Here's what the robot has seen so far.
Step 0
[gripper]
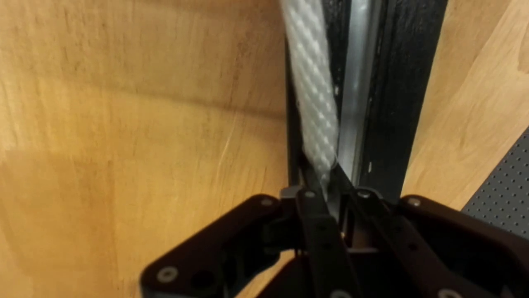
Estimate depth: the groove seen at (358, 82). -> about 14.7 cm
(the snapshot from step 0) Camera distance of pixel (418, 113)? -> about 15.4 cm
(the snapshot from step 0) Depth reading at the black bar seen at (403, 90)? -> about 14.7 cm
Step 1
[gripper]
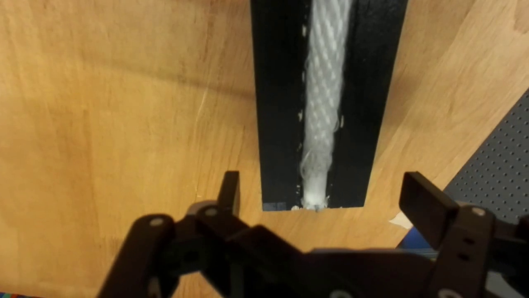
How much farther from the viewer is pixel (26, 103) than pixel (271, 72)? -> about 7.5 cm
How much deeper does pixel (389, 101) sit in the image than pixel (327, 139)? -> about 6.1 cm
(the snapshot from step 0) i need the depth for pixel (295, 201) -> about 12.8 cm
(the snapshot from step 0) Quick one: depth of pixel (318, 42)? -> about 13.1 cm
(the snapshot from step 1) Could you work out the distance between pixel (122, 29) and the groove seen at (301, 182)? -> about 14.8 cm
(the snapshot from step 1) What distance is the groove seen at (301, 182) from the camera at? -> about 18.3 cm
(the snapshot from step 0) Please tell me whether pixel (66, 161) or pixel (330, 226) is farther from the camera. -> pixel (66, 161)
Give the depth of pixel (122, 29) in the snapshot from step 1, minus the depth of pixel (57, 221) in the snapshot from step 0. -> -7.2 cm
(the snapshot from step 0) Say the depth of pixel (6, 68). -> about 19.1 cm
